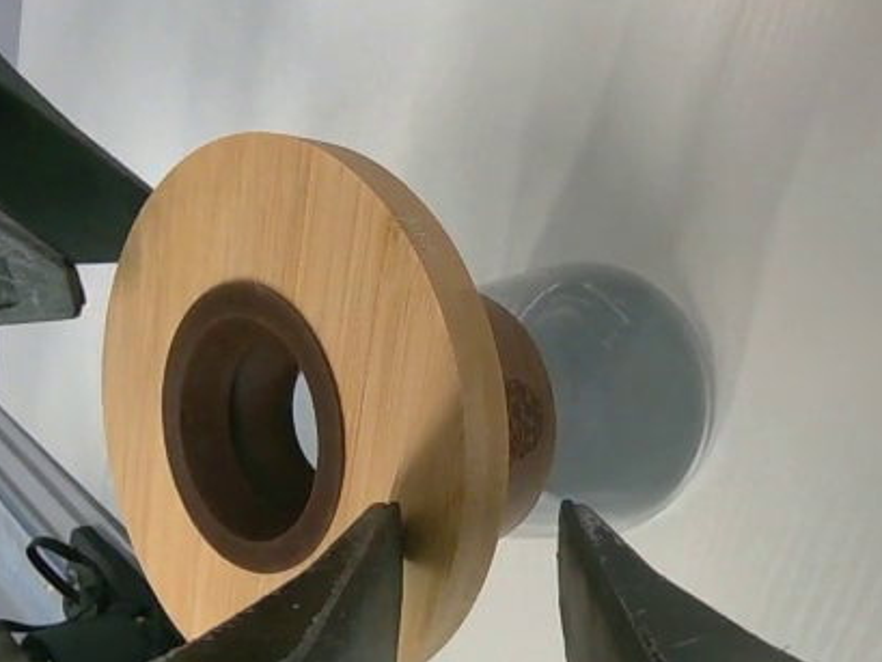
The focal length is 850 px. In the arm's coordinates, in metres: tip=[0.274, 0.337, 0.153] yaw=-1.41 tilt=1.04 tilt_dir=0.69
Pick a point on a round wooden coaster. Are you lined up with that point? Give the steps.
Round wooden coaster: pixel (283, 259)
Going straight down, the gripper lands at: (479, 523)
Gap right in the image ≈ -0.040 m
Gap up in the image ≈ 0.049 m
Image right, in the arm's axes = (cos(yaw), sin(yaw)) = (cos(-1.41), sin(-1.41)) = (0.160, -0.987)
Image up, in the arm's axes = (-sin(yaw), cos(yaw)) = (0.987, 0.160)
Move = gap right × image right + gap up × image up = -0.040 × (0.160, -0.987) + 0.049 × (0.987, 0.160) = (0.042, 0.047) m
New position = tip + move = (0.274, 0.337) + (0.042, 0.047) = (0.316, 0.384) m
Distance to move = √(0.042² + 0.047²) = 0.063 m
Lined up (within 0.02 m)? 0.063 ≥ 0.02, so no
